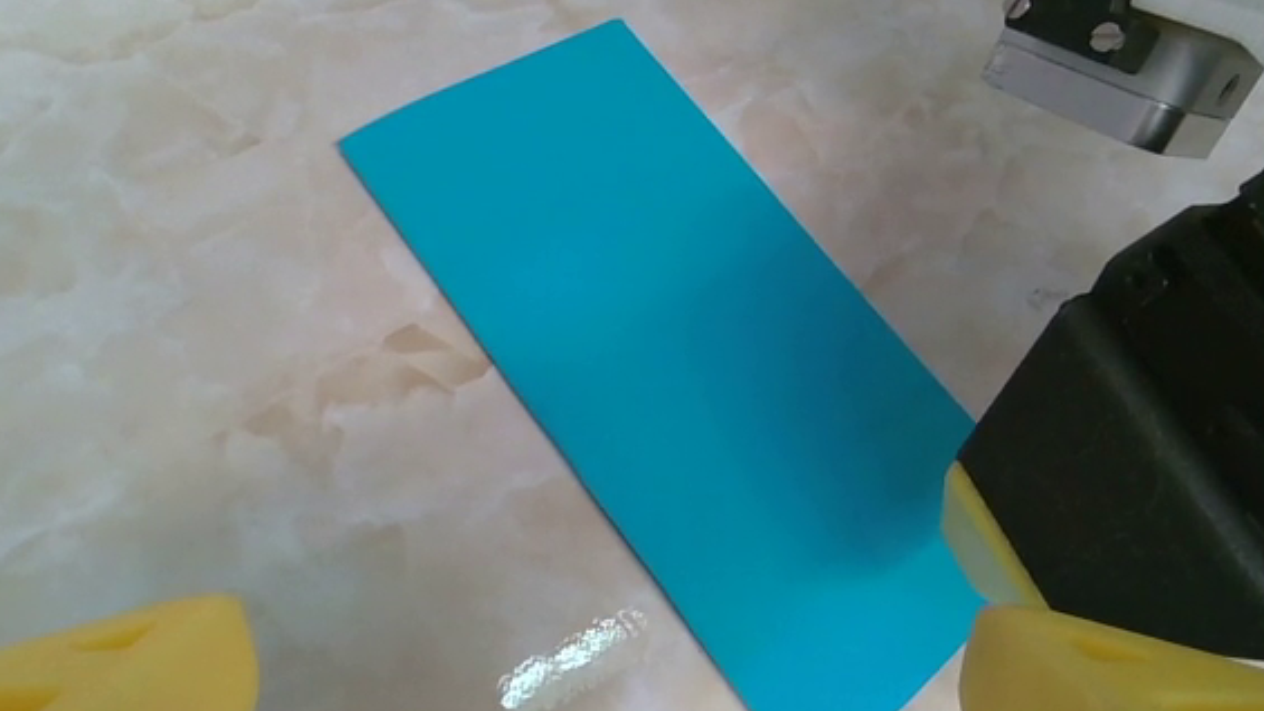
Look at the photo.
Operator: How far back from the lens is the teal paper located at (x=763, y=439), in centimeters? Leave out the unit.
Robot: 21.8
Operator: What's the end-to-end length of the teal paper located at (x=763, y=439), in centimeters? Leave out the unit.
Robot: 19.1
